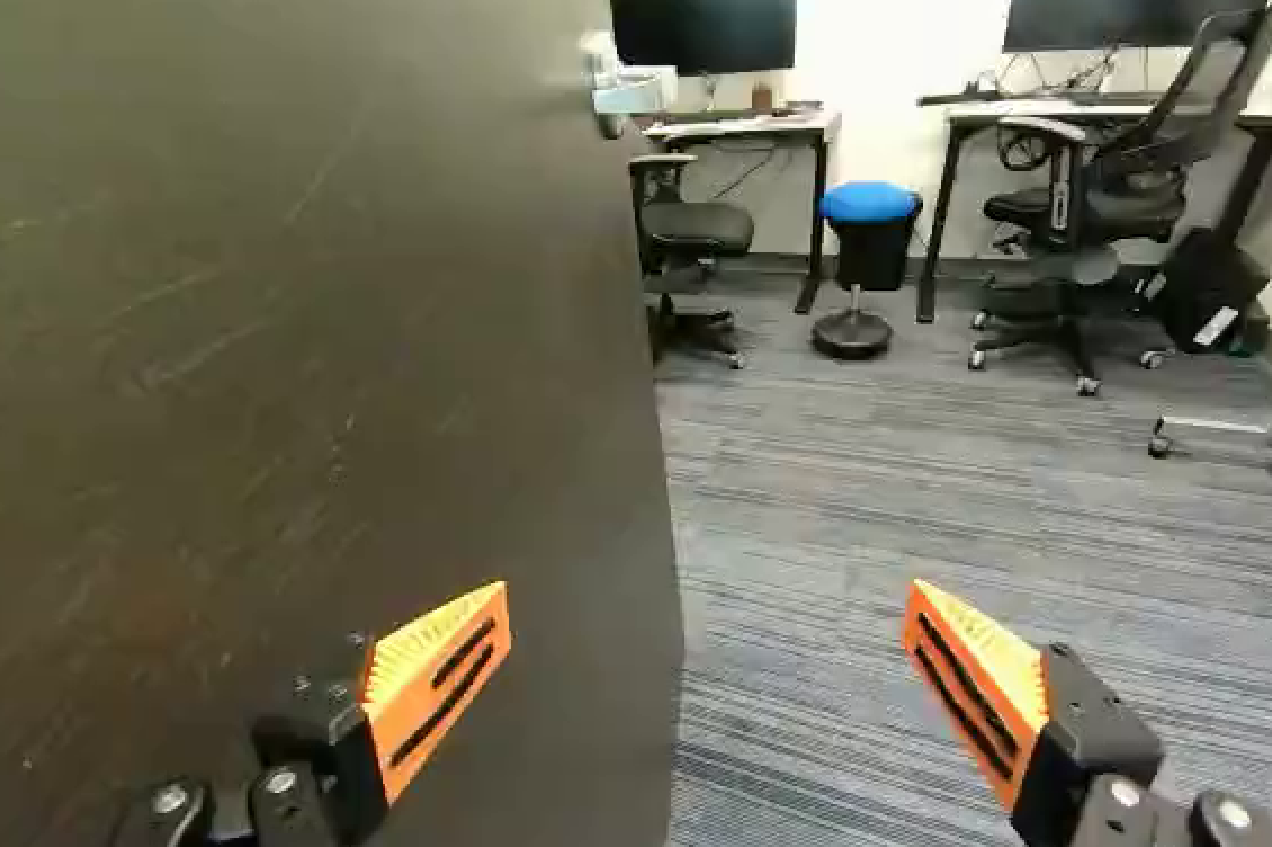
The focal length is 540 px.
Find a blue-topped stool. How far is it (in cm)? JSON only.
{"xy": [867, 212], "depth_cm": 181.0}
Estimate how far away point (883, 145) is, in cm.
254.7
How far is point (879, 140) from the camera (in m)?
2.54
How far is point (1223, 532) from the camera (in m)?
1.31
